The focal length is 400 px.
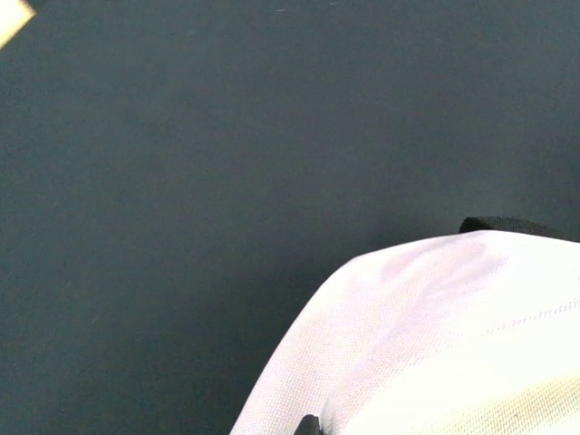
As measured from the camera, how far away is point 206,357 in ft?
0.772

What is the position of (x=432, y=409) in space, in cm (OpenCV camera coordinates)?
(3.9, 5.3, 10.4)

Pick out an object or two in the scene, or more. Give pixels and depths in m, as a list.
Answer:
- cream cloth [504,344]: 0.105 m

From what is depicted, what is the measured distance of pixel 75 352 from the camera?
0.784 feet

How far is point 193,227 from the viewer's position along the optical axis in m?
0.261

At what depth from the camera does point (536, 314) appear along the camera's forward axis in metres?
0.107

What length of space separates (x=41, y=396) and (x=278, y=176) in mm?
187

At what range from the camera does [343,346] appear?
15.5cm

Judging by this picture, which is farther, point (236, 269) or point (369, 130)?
point (369, 130)

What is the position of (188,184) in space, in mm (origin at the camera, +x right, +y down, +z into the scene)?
(-67, -22, 270)

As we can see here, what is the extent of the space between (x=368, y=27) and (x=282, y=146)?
125 mm

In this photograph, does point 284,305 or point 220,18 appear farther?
point 220,18

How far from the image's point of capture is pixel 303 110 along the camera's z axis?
11.25 inches

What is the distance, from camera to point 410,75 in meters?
0.293

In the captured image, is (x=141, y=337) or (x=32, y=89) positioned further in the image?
(x=32, y=89)

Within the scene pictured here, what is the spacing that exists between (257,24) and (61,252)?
21.4 cm

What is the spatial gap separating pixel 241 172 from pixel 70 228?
0.113 m

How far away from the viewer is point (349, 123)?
0.281m
